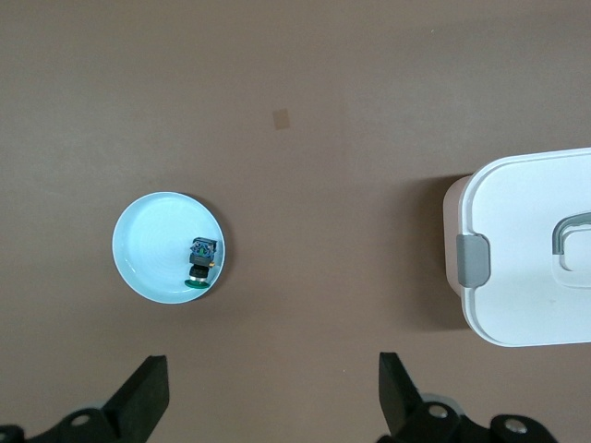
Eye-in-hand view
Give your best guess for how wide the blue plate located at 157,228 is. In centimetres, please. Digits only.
18.1

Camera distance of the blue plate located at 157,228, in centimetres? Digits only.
58.9

